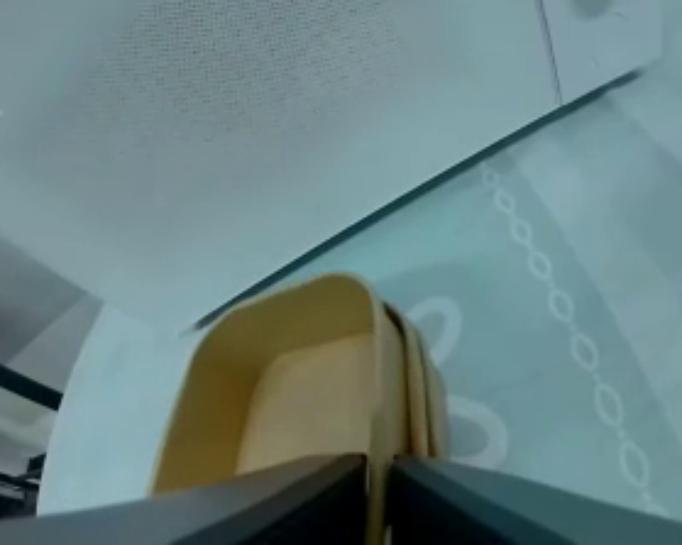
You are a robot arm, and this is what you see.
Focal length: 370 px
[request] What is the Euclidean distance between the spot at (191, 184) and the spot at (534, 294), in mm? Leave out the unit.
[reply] 205
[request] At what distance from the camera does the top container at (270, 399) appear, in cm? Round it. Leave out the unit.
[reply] 17
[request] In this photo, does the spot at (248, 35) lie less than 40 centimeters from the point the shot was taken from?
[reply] yes
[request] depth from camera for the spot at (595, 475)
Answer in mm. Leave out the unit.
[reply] 117
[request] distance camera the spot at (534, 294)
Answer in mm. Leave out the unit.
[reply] 176
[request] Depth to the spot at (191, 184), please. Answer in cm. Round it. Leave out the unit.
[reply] 22
